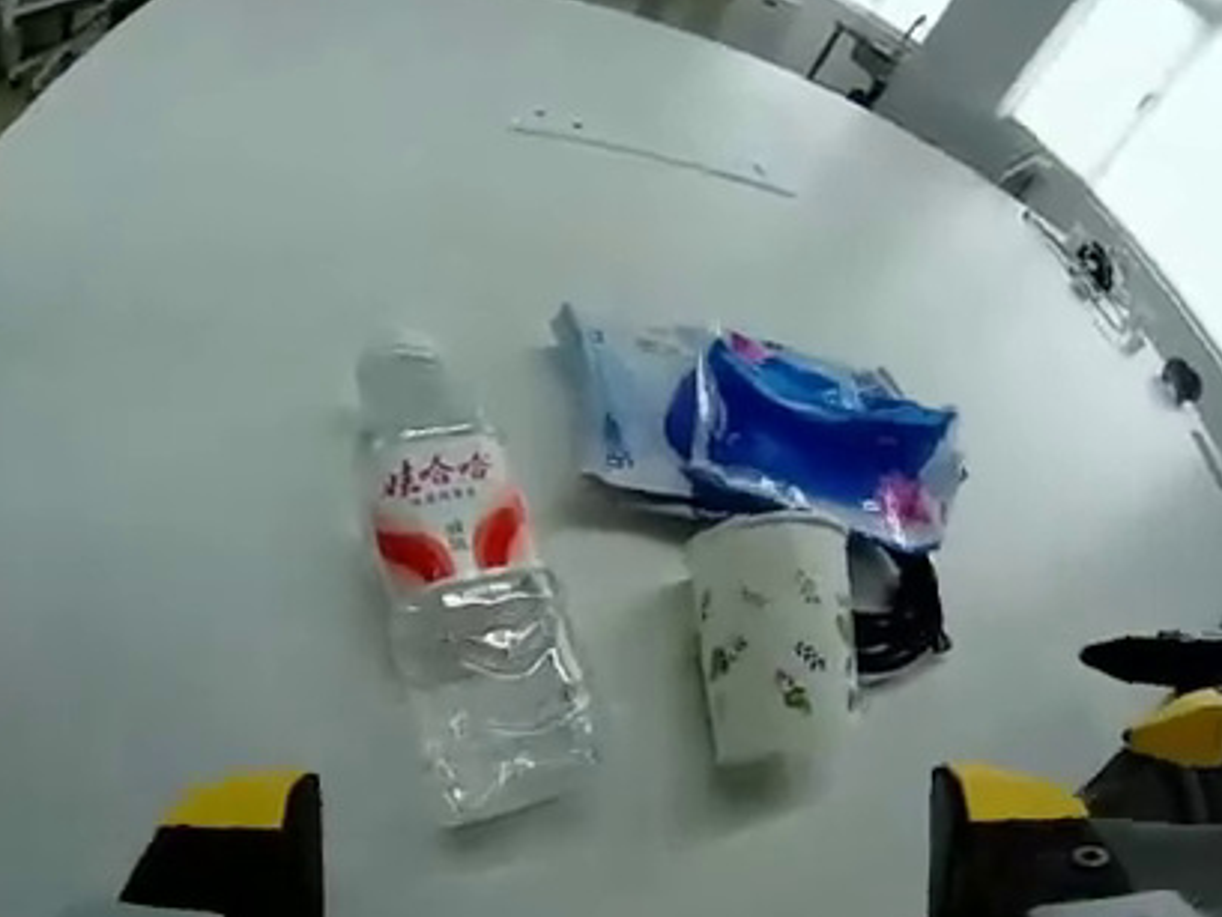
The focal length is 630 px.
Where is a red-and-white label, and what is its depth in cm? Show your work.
Pixel: (449, 512)
Edges: (370, 527), (518, 491)
Size in pixels = sqrt((518 - 370)**2 + (527 - 491)**2) = 152 px
Actual size ~ 4.6 cm
Depth = focal length * actual size / size in pixels = 630 * 4.6 / 152 = 19.1 cm
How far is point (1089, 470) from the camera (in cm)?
53.1
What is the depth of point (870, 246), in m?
0.568
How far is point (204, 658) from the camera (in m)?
0.172
